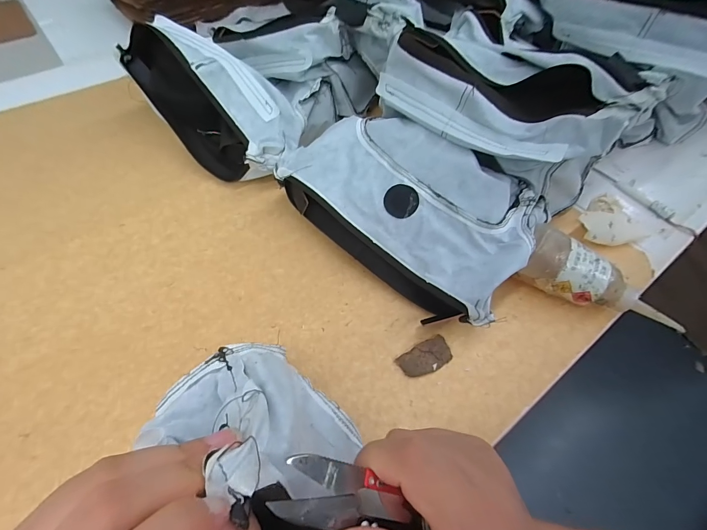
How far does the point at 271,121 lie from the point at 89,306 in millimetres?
306

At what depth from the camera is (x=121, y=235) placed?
421 millimetres

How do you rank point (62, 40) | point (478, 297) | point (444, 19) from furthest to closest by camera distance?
point (62, 40)
point (444, 19)
point (478, 297)

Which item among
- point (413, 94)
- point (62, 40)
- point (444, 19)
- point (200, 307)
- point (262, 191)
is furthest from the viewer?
point (62, 40)

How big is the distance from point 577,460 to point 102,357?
167.5cm

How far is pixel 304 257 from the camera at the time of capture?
41.2cm

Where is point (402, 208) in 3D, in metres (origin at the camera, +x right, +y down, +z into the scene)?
(0.054, -0.063, 0.377)

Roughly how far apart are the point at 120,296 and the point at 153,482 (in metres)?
0.329

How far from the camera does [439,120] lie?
40.0cm

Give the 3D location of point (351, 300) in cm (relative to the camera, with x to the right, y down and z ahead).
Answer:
(-0.3, 4.0, 38.2)

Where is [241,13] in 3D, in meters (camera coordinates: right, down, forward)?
(-0.239, -0.535, 0.716)

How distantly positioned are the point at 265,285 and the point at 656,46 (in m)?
0.614

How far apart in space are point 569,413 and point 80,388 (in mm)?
1654

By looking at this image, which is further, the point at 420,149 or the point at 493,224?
the point at 420,149

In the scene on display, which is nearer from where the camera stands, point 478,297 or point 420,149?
point 478,297

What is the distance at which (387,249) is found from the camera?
0.380 metres

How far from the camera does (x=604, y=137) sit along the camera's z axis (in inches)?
13.36

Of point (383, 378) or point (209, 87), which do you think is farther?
point (209, 87)

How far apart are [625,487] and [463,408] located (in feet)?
4.653

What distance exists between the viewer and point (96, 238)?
1.374 feet

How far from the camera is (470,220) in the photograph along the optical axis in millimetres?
353

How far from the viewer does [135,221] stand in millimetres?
435

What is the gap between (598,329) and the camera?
1.184 feet
